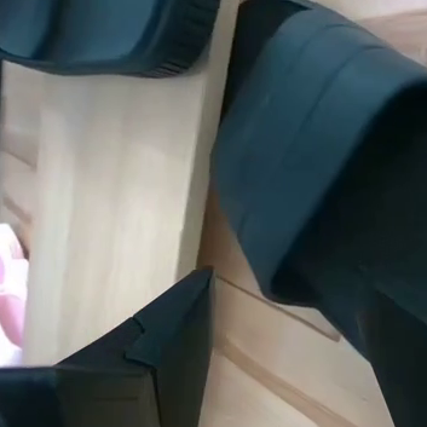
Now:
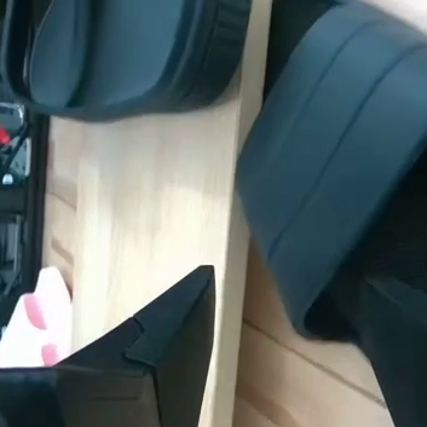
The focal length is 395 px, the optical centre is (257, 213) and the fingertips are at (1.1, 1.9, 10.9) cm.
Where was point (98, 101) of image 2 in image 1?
[67, 56]
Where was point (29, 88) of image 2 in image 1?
out of view
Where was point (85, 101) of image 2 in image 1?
[52, 54]
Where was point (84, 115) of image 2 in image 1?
[51, 69]
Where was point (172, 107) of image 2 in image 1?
[146, 71]
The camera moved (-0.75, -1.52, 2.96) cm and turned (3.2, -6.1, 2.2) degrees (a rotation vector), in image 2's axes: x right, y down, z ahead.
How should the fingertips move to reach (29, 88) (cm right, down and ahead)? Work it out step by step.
Match in image 1: out of view, so can't triangulate
Estimated depth ≈ 25.0 cm
Right of the camera ≈ -14.6 cm
Down from the camera ≈ -8.0 cm
Offset = (right, down, depth) - fingertips = (-14.6, -8.0, 25.0) - (1.1, 1.9, 10.9) = (-15.7, -9.9, 14.1) cm
Between the fingers? no
